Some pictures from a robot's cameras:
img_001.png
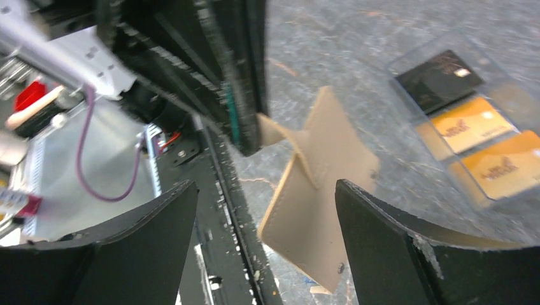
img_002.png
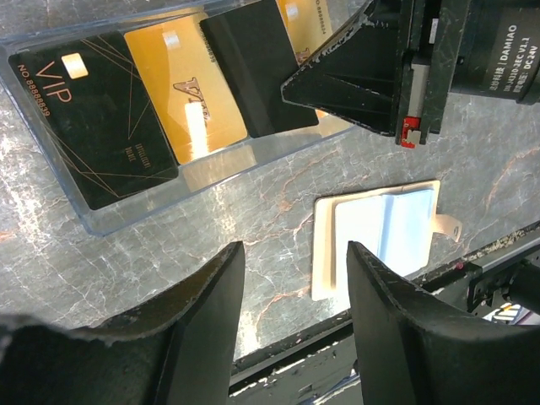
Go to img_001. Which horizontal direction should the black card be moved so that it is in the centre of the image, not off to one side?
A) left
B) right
A)
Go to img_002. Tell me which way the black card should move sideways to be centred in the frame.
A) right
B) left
A)
